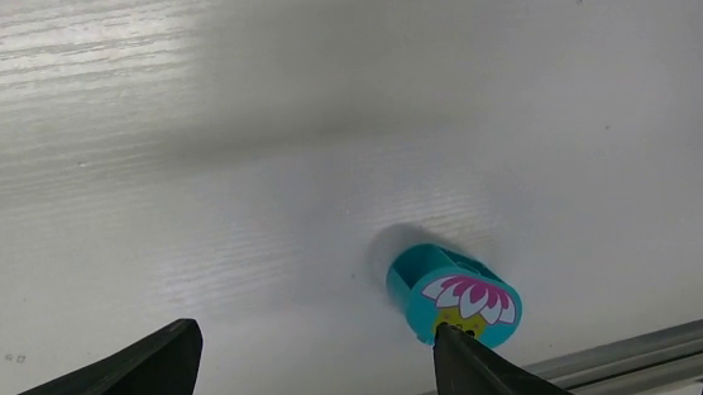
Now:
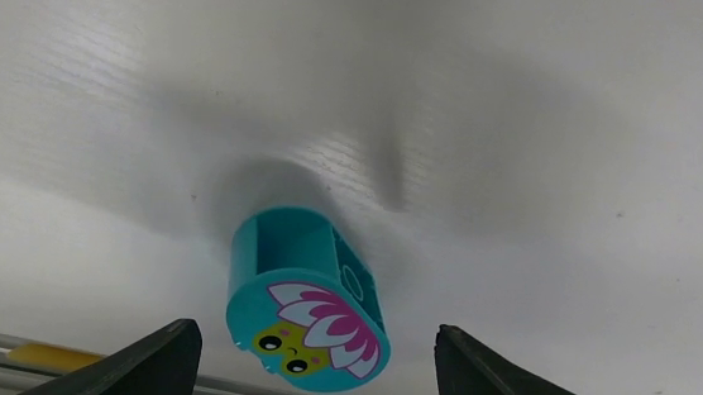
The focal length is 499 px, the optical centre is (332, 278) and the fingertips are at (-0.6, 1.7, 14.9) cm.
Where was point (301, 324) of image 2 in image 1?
[453, 305]
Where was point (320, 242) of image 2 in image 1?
[435, 256]
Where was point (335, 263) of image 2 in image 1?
[451, 262]
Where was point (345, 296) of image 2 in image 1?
[467, 273]
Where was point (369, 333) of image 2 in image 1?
[496, 288]
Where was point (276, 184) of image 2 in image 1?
[393, 241]
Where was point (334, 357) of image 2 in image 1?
[486, 317]
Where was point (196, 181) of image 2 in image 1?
[351, 266]
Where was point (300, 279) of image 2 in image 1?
[435, 277]
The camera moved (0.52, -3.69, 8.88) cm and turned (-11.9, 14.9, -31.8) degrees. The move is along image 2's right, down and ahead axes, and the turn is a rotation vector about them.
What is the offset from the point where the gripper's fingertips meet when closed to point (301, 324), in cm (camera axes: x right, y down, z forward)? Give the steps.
Match in image 1: (453, 305)
Lens distortion: small
Corrected for the turn = (453, 305) rotated by (11.9, -14.9, 31.8) degrees = (323, 230)
Disparity in y = 230 - 324 = -94 px
Pixels from centre = 230 - 278 = -48 px
Depth = (focal length · move down - pixels from centre · move ahead) / disparity = (499 · (-3.69) - (-48) · 8.88) / (-94) = (-1841.31 - (-426.24)) / (-94) = -1415.07 / (-94) = 15.1 cm
Right of the camera = (x - centre x) · depth / focal length = (301 - 332) · 15.1 / 499 = -0.9 cm
Down from the camera = (y - centre y) · depth / focal length = (324 - 278) · 15.1 / 499 = 1.4 cm
Offset = (right, down, depth) - fingertips = (-0.9, 1.4, 15.1) - (-0.6, 1.7, 14.9) = (-0.3, -0.3, 0.2) cm
If I closed now, would that point be between the fingertips? yes
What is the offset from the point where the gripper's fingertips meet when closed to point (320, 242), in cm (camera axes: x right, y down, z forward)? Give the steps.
Match in image 1: (435, 256)
Lens distortion: small
Corrected for the turn = (435, 256) rotated by (11.9, -14.9, 31.8) degrees = (335, 179)
Disparity in y = 179 - 242 = -63 px
Pixels from centre = 179 - 278 = -99 px
Depth = (focal length · move down - pixels from centre · move ahead) / disparity = (499 · (-3.69) - (-99) · 8.88) / (-63) = (-1841.31 - (-879.12)) / (-63) = -962.19 / (-63) = 15.3 cm
Right of the camera = (x - centre x) · depth / focal length = (320 - 332) · 15.3 / 499 = -0.4 cm
Down from the camera = (y - centre y) · depth / focal length = (242 - 278) · 15.3 / 499 = -1.1 cm
Offset = (right, down, depth) - fingertips = (-0.4, -1.1, 15.3) - (-0.6, 1.7, 14.9) = (0.2, -2.8, 0.4) cm
If I closed now, would that point be between the fingertips? no
